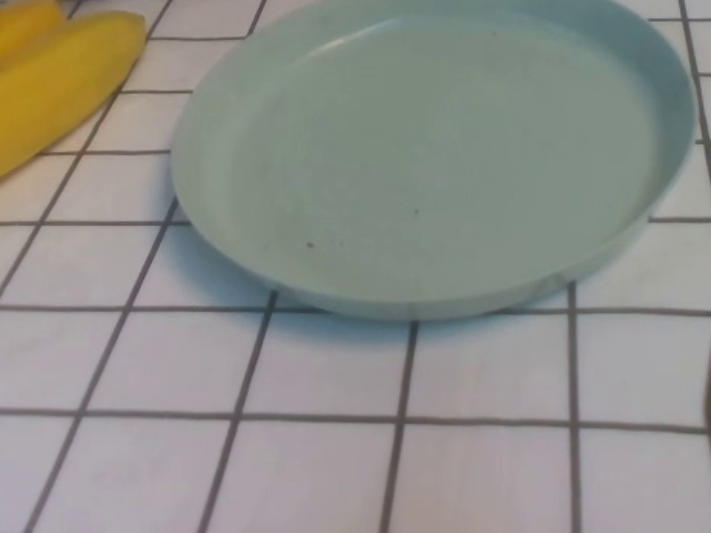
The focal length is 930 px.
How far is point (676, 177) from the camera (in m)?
0.307
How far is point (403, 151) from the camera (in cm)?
35.2
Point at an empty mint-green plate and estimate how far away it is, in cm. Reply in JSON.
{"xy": [619, 57], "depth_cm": 37.3}
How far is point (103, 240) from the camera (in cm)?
34.0
